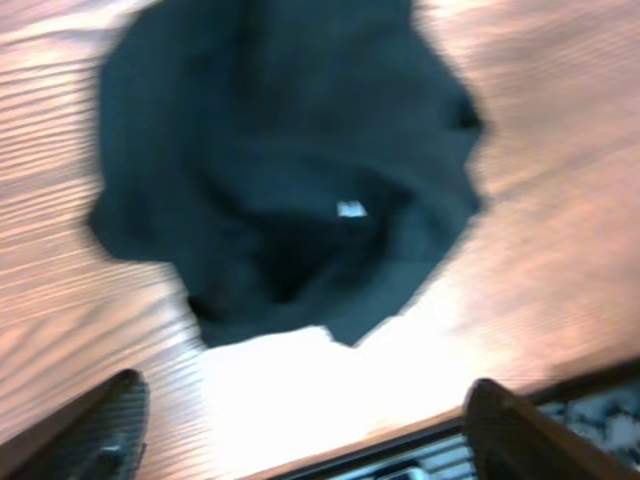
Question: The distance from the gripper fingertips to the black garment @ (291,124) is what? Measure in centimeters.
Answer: 17.6

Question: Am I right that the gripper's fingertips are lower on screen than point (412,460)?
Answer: no

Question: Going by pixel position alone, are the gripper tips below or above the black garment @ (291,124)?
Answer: below

